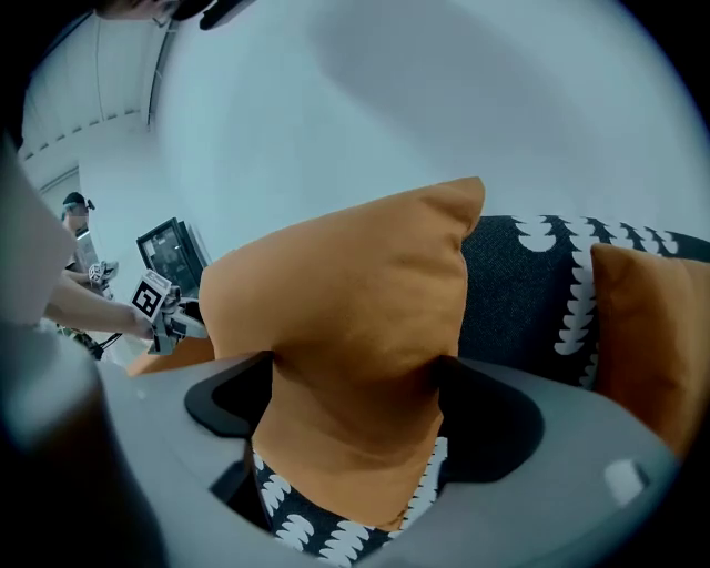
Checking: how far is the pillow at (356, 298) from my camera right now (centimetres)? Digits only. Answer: 7.7
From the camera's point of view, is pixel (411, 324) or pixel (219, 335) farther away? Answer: pixel (219, 335)
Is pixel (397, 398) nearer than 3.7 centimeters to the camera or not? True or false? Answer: false
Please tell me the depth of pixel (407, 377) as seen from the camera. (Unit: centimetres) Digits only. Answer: 8.9
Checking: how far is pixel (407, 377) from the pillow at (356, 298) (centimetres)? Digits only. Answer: 5.8
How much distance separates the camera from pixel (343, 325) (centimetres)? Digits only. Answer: 7.8
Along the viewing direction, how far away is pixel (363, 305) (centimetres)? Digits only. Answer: 7.7
